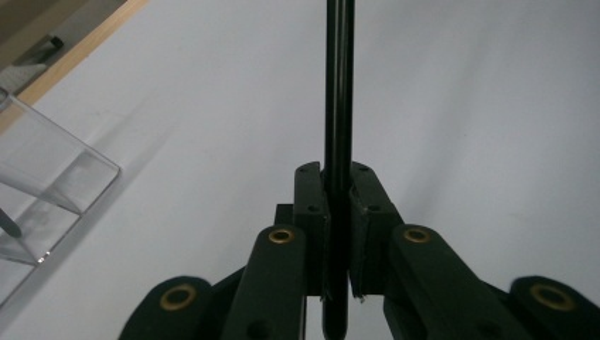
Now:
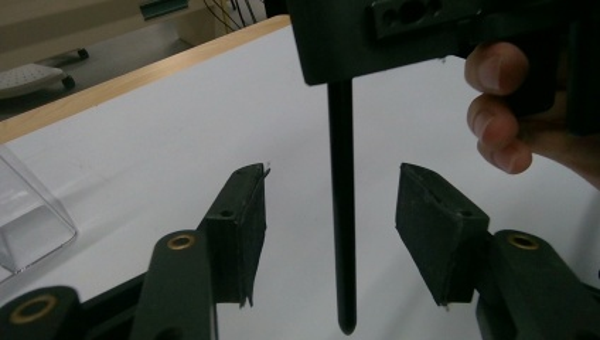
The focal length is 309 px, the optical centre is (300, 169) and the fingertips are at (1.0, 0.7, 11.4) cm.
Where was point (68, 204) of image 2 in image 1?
[102, 148]
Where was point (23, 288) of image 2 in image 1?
[92, 228]
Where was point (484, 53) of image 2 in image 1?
out of view
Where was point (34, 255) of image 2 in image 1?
[92, 196]
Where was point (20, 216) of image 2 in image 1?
[64, 166]
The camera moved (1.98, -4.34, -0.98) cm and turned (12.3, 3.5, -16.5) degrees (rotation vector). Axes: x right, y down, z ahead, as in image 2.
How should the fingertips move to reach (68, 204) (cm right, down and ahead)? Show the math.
Same point in image 1: (102, 148)
Lens distortion: small
Without the rotation = (102, 148) rotated by (-12.3, -3.5, 16.5) degrees = (82, 154)
Shift in y = 154 - 204 = -50 px
Pixels from centre = 154 - 169 = -15 px
Depth = (focal length * move down - pixels from centre * move ahead) / shift = (309 * (-4.34) - (-15) * (-0.98)) / (-50) = (-1341.06 - 14.7) / (-50) = -1355.76 / (-50) = 27.1 cm
Right of the camera: about -20.7 cm
Down from the camera: about 3.1 cm
From the fingertips = (right, down, depth) - fingertips = (-20.7, 3.1, 27.1) - (1.0, 0.7, 11.4) = (-21.7, 2.4, 15.7) cm
Between the fingers? no
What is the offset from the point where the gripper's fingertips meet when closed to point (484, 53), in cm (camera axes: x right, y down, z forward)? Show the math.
Same point in image 1: out of view, so can't triangulate
Depth by eye: about 10.7 cm
Right of the camera: about 6.5 cm
Down from the camera: about -4.1 cm
From the fingertips = (right, down, depth) - fingertips = (6.5, -4.1, 10.7) - (1.0, 0.7, 11.4) = (5.5, -4.8, -0.7) cm
Between the fingers? no
